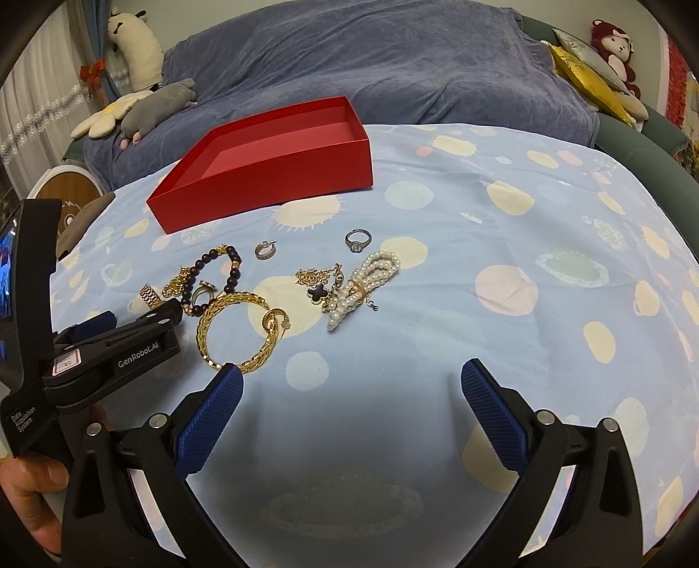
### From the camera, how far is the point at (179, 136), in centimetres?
74.2 cm

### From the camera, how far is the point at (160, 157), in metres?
0.774 m

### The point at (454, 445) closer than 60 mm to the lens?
no

